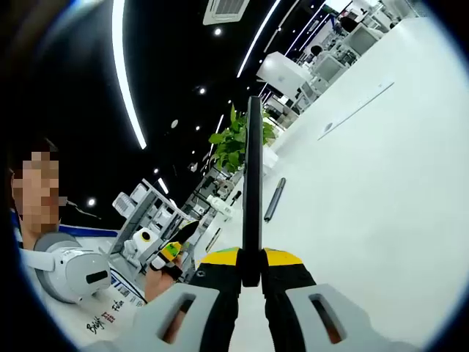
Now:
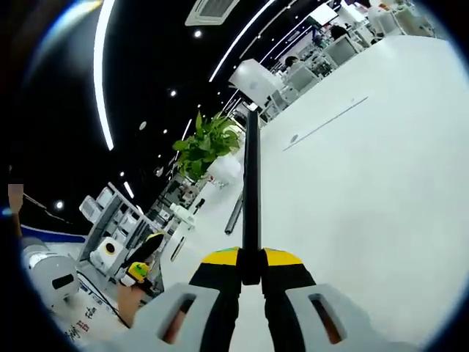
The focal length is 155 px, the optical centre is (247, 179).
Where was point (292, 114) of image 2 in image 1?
[323, 104]
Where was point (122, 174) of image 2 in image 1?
[156, 170]
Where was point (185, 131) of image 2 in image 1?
[218, 126]
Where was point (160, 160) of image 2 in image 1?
[194, 156]
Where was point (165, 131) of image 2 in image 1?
[197, 128]
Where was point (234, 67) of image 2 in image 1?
[260, 61]
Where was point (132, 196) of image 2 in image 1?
[166, 192]
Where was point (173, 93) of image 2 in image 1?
[202, 91]
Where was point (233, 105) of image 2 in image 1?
[264, 99]
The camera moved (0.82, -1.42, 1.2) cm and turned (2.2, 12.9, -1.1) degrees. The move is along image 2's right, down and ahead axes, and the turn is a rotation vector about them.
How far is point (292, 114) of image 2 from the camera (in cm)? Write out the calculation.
In image 1: (323, 104)
Lens distortion: too large to triangulate
Depth ≈ 67.1 cm
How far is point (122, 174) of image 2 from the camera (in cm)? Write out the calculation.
In image 1: (156, 170)
Lens distortion: too large to triangulate
Depth ≈ 304.7 cm
